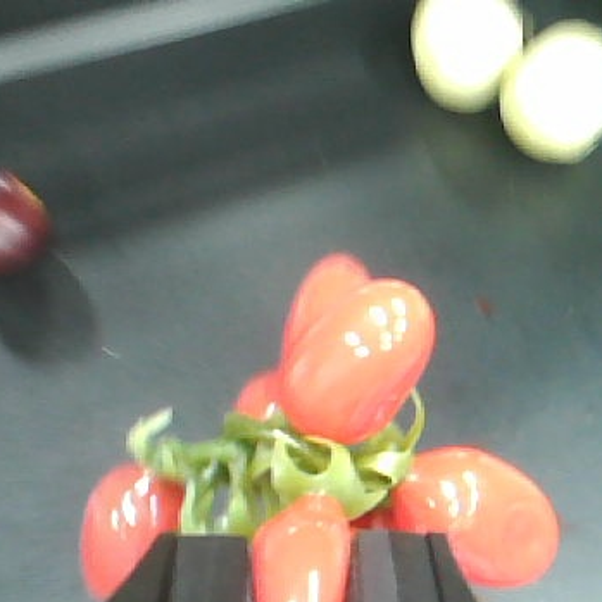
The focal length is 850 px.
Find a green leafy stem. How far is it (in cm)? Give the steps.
Position in the image: (240, 475)
Endpoints: (159, 476), (412, 457)
Size in the image = √((412 - 159)² + (476 - 457)²) = 254 px
Real size ≈ 4.8 cm
Distance from the camera = focal length × real size / size in the image = 850 × 4.8 / 254 = 16.1 cm
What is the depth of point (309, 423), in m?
0.14
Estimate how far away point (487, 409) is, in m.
0.50
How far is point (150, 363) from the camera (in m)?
0.52
